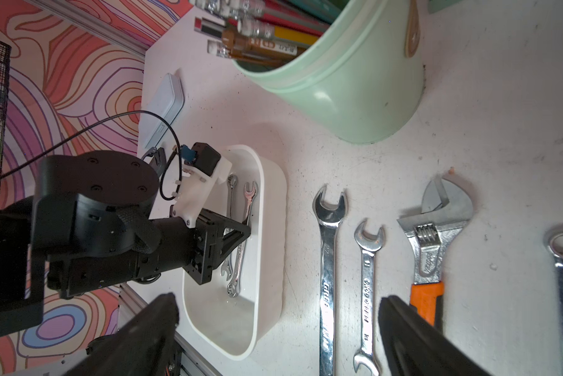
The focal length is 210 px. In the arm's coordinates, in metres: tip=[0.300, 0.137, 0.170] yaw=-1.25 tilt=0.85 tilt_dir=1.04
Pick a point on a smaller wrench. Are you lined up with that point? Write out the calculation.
Smaller wrench: at (249, 192)
Spot straight below the gripper: (374, 258)
Offset right in the image: about -0.188 m
Offset up in the image: about 0.077 m
Image right, in the arm's axes = (cos(yaw), sin(yaw)) = (cos(-1.25), sin(-1.25)) = (0.315, -0.949)
Image up, in the arm's axes = (-sin(yaw), cos(yaw)) = (0.949, 0.315)
Move = offset right * image right + offset up * image up = -0.188 * (0.315, -0.949) + 0.077 * (0.949, 0.315) = (0.014, 0.203) m
New position = tip + move = (0.300, 0.137) + (0.014, 0.203) = (0.314, 0.340) m
Length of the move = sqrt(0.014^2 + 0.203^2) = 0.203 m
Lined up (within 0.02 m)? 0.203 >= 0.02, so no
